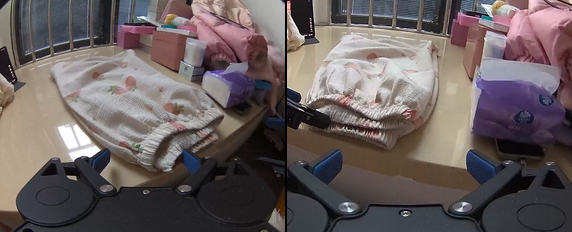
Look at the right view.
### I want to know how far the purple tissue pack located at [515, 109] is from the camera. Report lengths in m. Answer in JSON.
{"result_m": 0.231}

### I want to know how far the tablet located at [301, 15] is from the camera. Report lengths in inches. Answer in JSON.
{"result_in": 22.7}

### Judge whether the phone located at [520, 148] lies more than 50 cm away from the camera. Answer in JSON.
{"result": false}

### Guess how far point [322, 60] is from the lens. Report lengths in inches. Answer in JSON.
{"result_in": 17.5}

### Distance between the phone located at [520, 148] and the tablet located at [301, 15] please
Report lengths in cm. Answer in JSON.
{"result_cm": 83.2}

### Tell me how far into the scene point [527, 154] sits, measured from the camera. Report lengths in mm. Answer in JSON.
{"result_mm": 236}

